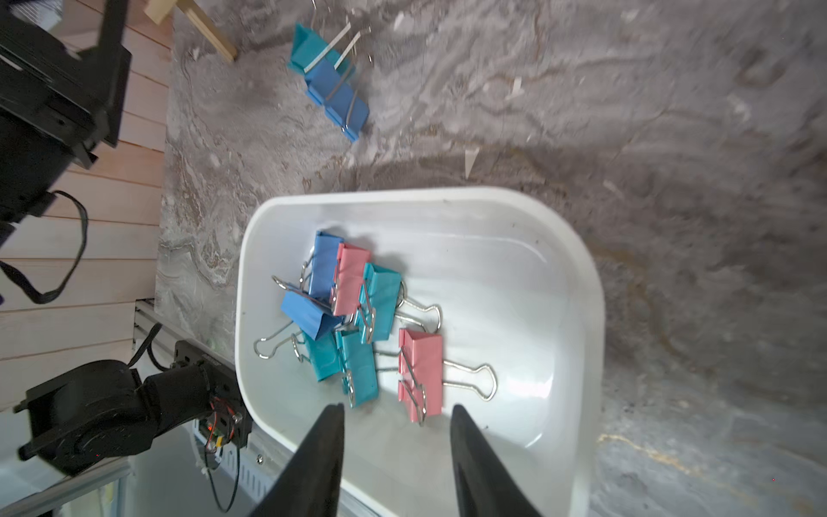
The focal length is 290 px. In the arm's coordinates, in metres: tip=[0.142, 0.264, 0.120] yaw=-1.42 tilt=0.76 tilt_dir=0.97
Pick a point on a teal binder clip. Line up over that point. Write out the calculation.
Teal binder clip: pixel (383, 281)
Going straight down, the gripper lands at: (498, 343)
Error right in the image ≈ -0.077 m
Error up in the image ≈ 0.035 m
Image right, in the arm's axes = (cos(yaw), sin(yaw)) = (cos(-1.42), sin(-1.42)) = (0.150, -0.989)
Image up, in the arm's axes = (-sin(yaw), cos(yaw)) = (0.989, 0.150)
Move = error right · image right + error up · image up = -0.077 · (0.150, -0.989) + 0.035 · (0.989, 0.150) = (0.023, 0.081) m
Goal = tip + move = (0.142, 0.264) + (0.023, 0.081) = (0.165, 0.345) m
Distance to move = √(0.023² + 0.081²) = 0.084 m
Lined up to begin with (within 0.02 m)? 0.084 ≥ 0.02, so no
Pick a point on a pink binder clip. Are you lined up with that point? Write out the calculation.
Pink binder clip: pixel (354, 257)
Going straight down, the gripper lands at: (498, 343)
Error right in the image ≈ -0.105 m
Error up in the image ≈ 0.051 m
Image right, in the arm's axes = (cos(yaw), sin(yaw)) = (cos(-1.42), sin(-1.42)) = (0.150, -0.989)
Image up, in the arm's axes = (-sin(yaw), cos(yaw)) = (0.989, 0.150)
Move = error right · image right + error up · image up = -0.105 · (0.150, -0.989) + 0.051 · (0.989, 0.150) = (0.035, 0.111) m
Goal = tip + move = (0.142, 0.264) + (0.035, 0.111) = (0.177, 0.375) m
Distance to move = √(0.035² + 0.111²) = 0.116 m
Lined up (within 0.02 m)? 0.116 ≥ 0.02, so no
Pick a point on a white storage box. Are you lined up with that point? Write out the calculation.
White storage box: pixel (486, 255)
Going straight down, the gripper lands at: (498, 343)
Error right in the image ≈ -0.007 m
Error up in the image ≈ 0.053 m
Image right, in the arm's axes = (cos(yaw), sin(yaw)) = (cos(-1.42), sin(-1.42)) = (0.150, -0.989)
Image up, in the arm's axes = (-sin(yaw), cos(yaw)) = (0.989, 0.150)
Move = error right · image right + error up · image up = -0.007 · (0.150, -0.989) + 0.053 · (0.989, 0.150) = (0.051, 0.015) m
Goal = tip + move = (0.142, 0.264) + (0.051, 0.015) = (0.193, 0.279) m
Distance to move = √(0.051² + 0.015²) = 0.053 m
Lined up (within 0.02 m)? 0.053 ≥ 0.02, so no
